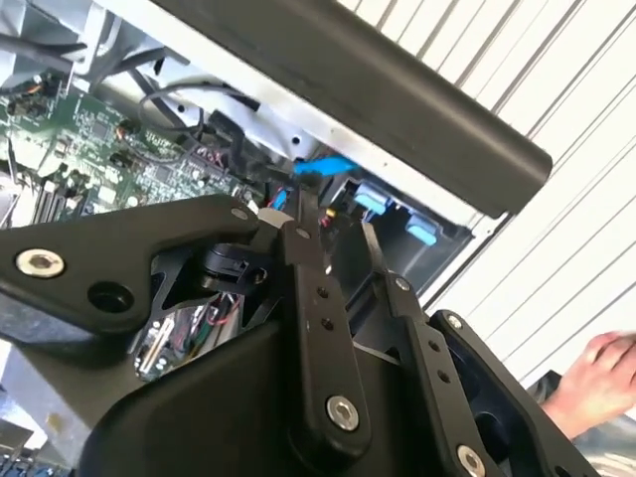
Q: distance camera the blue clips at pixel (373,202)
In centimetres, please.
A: It's about 19.3 centimetres away.
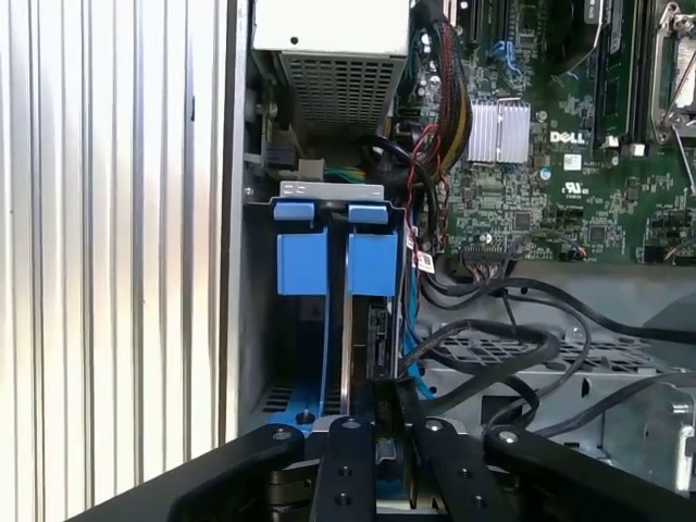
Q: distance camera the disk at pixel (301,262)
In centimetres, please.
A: It's about 18.5 centimetres away.
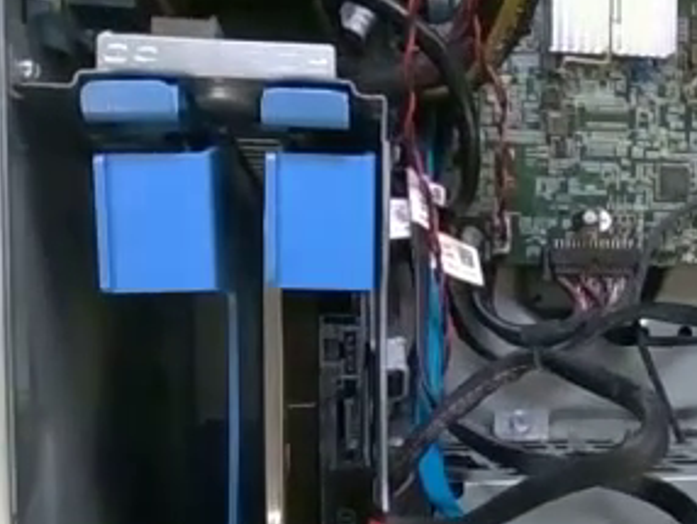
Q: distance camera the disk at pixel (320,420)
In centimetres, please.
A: It's about 19.6 centimetres away.
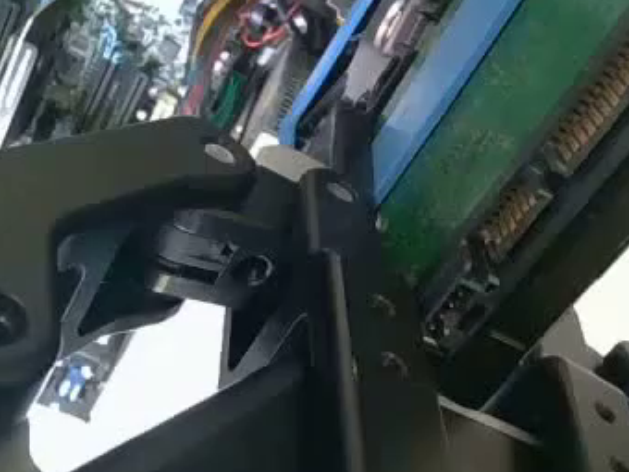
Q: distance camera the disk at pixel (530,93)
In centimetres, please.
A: It's about 11.3 centimetres away.
